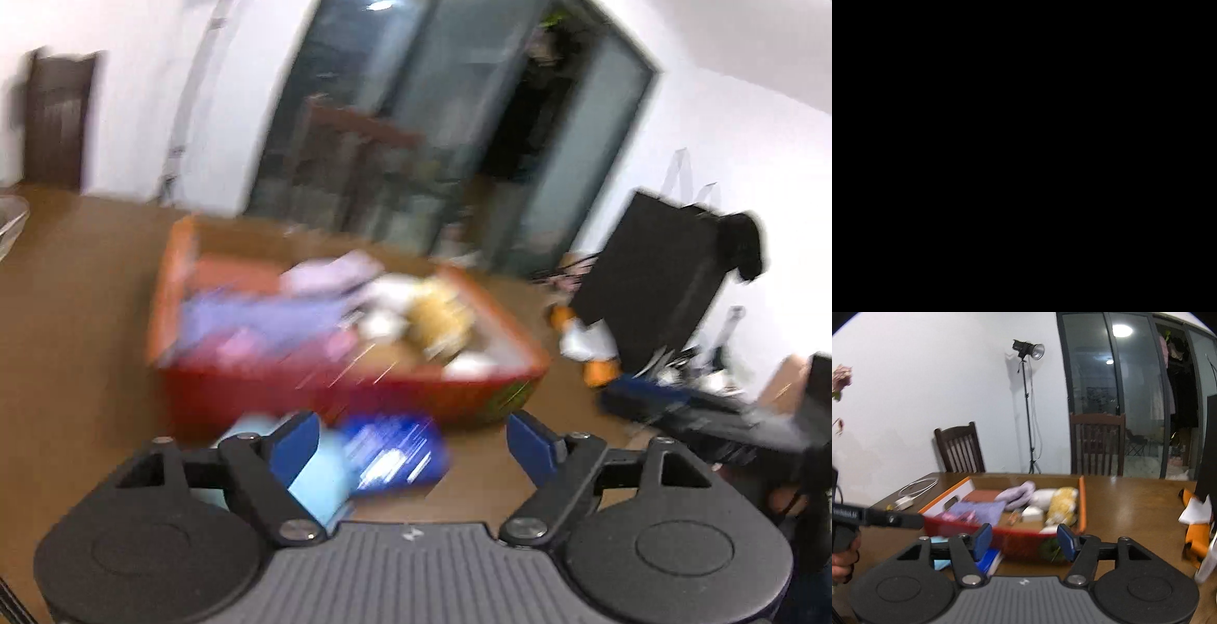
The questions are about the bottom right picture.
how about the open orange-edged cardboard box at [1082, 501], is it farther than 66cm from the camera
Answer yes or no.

no

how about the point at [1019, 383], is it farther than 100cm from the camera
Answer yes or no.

yes

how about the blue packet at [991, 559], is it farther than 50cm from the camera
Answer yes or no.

no

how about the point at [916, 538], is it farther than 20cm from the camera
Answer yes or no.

yes

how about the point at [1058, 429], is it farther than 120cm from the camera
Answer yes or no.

yes

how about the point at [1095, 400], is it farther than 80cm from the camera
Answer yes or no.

yes

